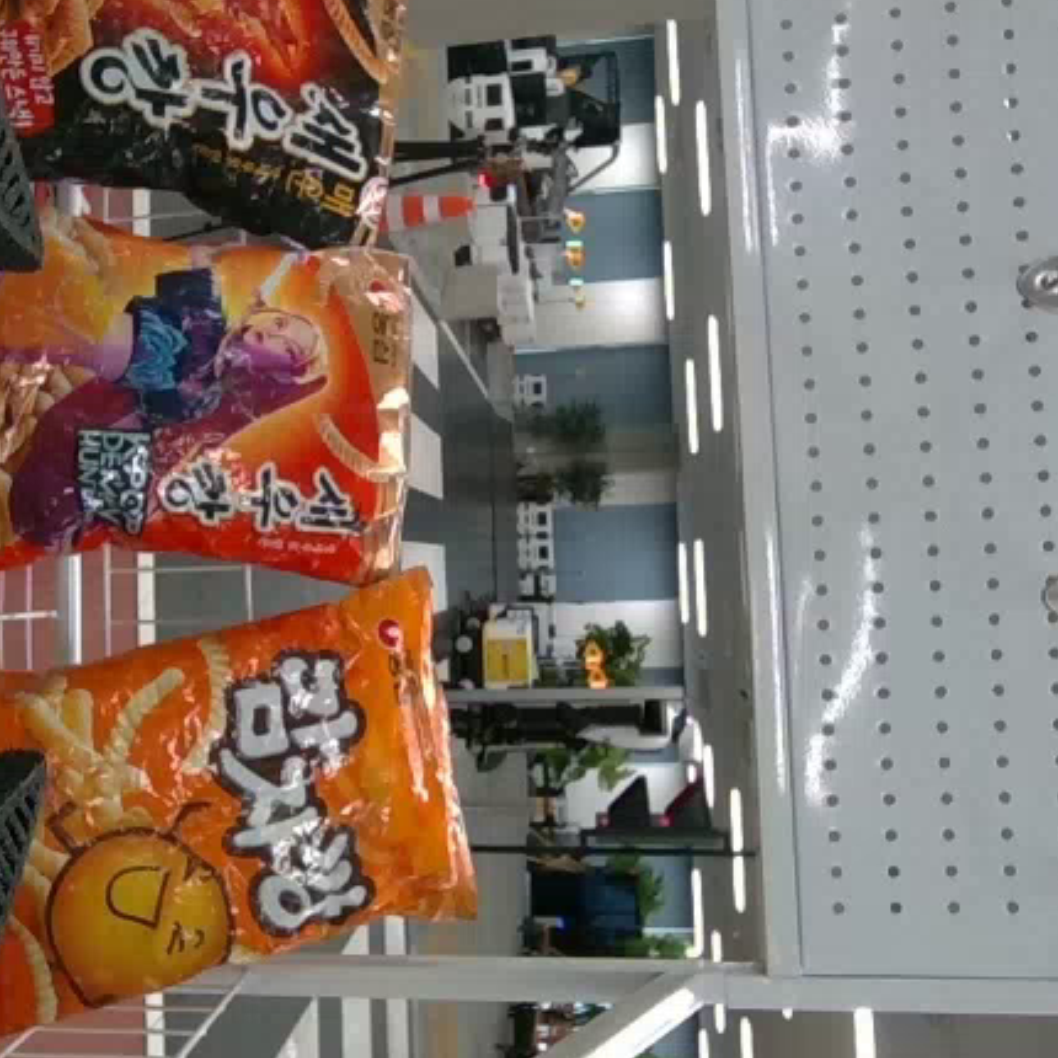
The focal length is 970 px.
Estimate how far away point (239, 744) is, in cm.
42.6
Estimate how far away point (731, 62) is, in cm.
48.3
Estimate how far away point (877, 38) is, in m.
0.479
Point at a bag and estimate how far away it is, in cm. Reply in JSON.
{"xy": [252, 793], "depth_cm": 42.4}
